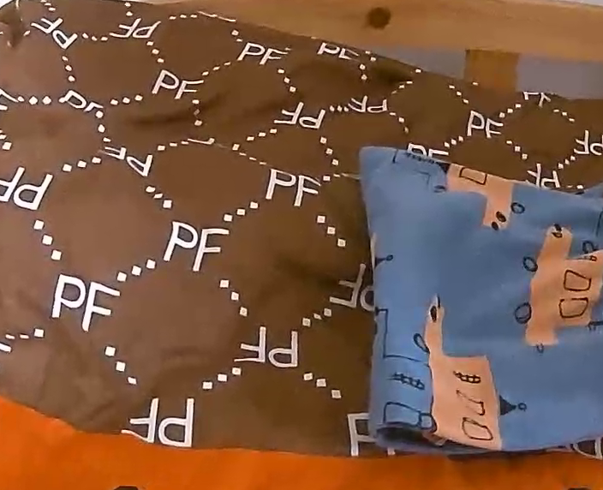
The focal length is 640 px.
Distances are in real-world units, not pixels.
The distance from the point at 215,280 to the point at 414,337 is 4.5 inches.
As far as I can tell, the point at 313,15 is 21.4 inches from the camera.
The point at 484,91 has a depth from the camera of 20.8 inches.
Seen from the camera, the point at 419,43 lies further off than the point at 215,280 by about 8.6 inches.
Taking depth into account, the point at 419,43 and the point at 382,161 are 9.0 inches apart.
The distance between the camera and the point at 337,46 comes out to 20.5 inches.
